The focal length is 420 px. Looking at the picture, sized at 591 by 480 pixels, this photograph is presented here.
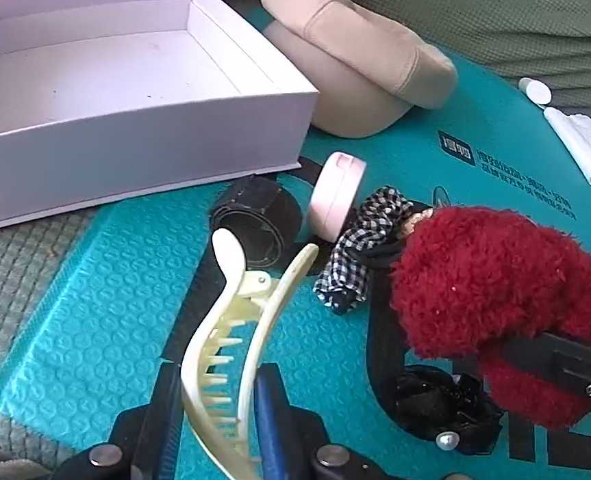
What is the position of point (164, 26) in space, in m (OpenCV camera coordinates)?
(-0.135, -0.241, 0.411)

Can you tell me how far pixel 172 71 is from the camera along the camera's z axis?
360mm

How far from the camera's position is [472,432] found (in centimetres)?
20.2

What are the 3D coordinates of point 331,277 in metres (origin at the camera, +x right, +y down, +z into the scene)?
(0.021, 0.022, 0.244)

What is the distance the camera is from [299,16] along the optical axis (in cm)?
34.1

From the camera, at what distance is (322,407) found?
0.684ft

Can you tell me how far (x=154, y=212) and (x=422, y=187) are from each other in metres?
0.233

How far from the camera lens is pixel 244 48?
1.106 ft

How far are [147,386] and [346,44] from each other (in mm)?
309

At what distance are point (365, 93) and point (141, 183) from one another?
218 mm

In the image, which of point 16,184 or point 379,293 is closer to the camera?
point 16,184

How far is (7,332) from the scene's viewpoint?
7.08 inches

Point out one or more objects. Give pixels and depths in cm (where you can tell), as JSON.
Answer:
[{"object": "beige cap", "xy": [355, 59], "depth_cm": 34.3}, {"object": "teal bubble mailer", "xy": [102, 312], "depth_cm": 20.1}, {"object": "black band", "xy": [259, 217]}, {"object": "pink round case", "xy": [338, 186], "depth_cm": 24.8}, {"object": "checked scrunchie", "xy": [355, 242], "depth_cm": 25.1}, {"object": "black clip", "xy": [444, 401], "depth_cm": 20.7}]

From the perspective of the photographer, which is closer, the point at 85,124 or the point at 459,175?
the point at 85,124

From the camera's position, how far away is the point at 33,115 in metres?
0.279

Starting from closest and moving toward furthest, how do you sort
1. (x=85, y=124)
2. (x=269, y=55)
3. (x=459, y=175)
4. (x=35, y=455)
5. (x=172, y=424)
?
(x=172, y=424) < (x=35, y=455) < (x=85, y=124) < (x=269, y=55) < (x=459, y=175)

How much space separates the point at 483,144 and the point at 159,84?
37.1 centimetres

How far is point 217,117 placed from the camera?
24.5 centimetres
